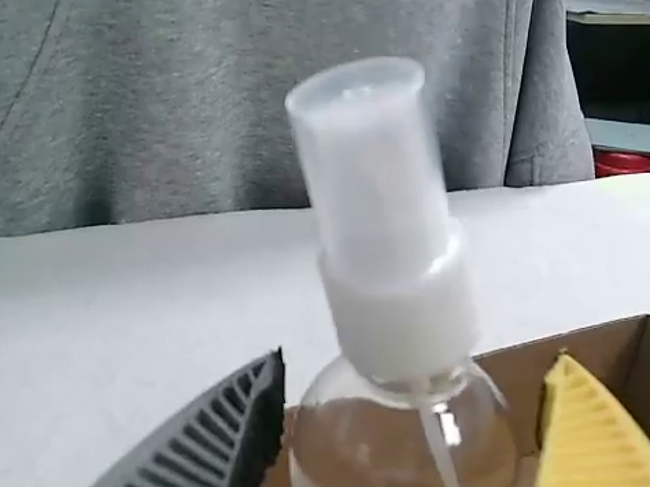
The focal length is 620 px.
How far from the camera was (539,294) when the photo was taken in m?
0.313

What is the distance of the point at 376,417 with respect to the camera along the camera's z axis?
0.336 feet

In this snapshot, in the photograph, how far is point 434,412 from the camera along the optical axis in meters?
0.101

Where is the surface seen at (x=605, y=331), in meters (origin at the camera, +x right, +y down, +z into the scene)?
(0.094, 0.029, 0.205)

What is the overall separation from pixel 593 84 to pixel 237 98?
1.648 metres

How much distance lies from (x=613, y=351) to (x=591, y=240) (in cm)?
17.0

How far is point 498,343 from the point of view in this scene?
0.277 m

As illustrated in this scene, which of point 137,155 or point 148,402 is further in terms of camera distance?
point 137,155

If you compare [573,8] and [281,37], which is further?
[573,8]

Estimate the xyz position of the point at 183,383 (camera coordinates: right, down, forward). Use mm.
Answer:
(-57, 56, 252)

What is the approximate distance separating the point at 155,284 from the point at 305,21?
15.9 cm

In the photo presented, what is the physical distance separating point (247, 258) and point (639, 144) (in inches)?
48.55

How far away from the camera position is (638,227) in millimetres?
382

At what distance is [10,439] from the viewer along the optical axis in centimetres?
22.3

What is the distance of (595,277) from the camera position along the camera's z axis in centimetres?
32.7

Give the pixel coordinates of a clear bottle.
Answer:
(399, 460)

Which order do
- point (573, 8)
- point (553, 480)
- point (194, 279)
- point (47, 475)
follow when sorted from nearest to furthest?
point (553, 480), point (47, 475), point (194, 279), point (573, 8)

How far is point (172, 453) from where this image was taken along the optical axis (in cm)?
9.0
